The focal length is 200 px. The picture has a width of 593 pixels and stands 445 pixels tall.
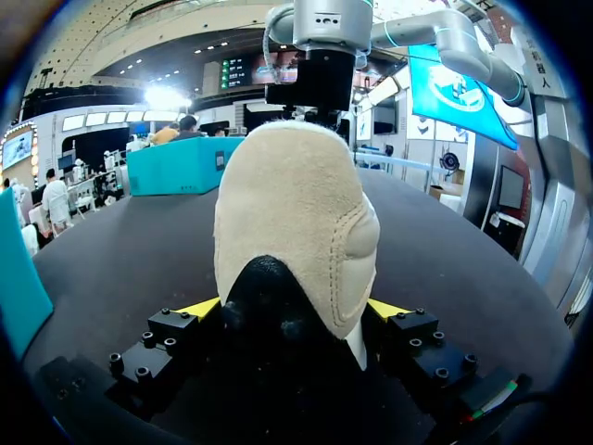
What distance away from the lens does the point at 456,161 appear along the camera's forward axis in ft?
6.59

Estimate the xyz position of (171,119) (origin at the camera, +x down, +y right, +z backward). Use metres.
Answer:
(-3.657, -4.143, -4.925)

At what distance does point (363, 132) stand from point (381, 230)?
6131 mm

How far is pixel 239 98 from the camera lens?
531.6cm

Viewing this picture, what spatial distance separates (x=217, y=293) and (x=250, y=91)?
692.5cm

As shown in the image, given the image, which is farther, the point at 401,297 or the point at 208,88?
the point at 208,88

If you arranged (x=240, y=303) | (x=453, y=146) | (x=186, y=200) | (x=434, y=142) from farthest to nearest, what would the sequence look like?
(x=453, y=146)
(x=434, y=142)
(x=186, y=200)
(x=240, y=303)

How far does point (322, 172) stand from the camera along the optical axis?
0.06 m

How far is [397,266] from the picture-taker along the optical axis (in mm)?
189

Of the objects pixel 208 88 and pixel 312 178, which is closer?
pixel 312 178

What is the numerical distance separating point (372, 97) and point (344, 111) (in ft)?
20.24

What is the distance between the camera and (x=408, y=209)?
37.1 centimetres

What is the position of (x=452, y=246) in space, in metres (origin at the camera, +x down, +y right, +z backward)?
(0.029, 0.241, -0.226)

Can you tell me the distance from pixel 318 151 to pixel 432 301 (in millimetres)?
165

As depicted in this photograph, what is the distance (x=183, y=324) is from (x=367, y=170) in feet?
3.27

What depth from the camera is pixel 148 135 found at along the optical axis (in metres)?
4.40

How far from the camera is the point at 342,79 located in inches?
6.74

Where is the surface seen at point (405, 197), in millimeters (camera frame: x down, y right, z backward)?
(-82, 301, -468)

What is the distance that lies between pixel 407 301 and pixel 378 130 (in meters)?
6.05

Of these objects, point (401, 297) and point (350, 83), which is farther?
point (350, 83)

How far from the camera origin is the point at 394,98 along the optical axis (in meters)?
4.20

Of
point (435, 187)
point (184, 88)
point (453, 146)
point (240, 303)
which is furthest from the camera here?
point (184, 88)

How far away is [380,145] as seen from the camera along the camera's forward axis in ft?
16.61
